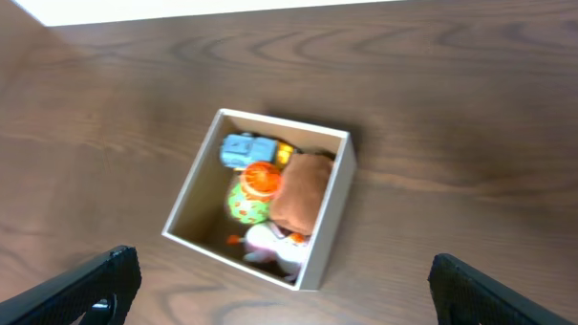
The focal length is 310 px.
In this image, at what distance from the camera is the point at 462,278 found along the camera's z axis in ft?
0.267

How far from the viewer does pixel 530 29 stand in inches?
18.14

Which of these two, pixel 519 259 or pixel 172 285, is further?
pixel 172 285

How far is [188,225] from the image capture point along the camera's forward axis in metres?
0.419

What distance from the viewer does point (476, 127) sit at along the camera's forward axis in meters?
0.429

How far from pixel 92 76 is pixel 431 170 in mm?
757

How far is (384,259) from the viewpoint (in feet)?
1.308

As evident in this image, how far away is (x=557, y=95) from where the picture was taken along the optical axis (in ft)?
1.362

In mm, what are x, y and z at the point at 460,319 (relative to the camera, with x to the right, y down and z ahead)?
(47, 43, 85)

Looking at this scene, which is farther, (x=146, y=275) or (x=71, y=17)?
(x=71, y=17)

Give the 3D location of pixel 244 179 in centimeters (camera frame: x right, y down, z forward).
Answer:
(-5.7, 2.1, 39.3)

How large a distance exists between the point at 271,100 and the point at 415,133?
9.49 inches

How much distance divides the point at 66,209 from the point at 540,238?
0.753 meters

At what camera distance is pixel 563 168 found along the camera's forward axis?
0.381 meters

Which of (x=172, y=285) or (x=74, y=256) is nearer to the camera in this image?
(x=172, y=285)

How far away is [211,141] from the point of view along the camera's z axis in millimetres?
426

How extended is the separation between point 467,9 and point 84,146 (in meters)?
0.763

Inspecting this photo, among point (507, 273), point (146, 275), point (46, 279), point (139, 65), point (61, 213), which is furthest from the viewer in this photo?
point (139, 65)

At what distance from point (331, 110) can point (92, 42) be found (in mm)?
676

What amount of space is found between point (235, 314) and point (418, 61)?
1.534 feet

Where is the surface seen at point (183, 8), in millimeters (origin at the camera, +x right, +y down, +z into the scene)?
(-240, -353, 698)

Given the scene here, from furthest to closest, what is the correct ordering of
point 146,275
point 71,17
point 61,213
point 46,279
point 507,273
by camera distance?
point 71,17 → point 61,213 → point 46,279 → point 146,275 → point 507,273

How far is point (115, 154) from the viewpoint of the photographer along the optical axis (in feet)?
1.978
